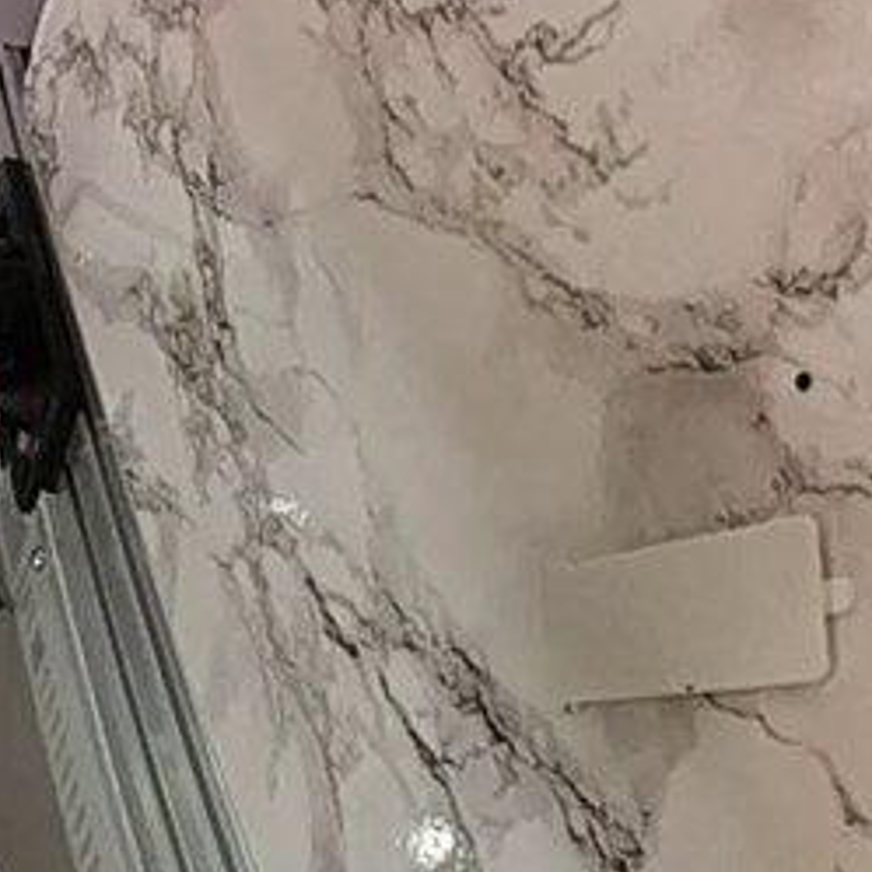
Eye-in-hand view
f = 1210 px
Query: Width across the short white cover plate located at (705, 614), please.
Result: Approximately 1.0 inches
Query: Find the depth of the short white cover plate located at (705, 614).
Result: Approximately 7.2 inches
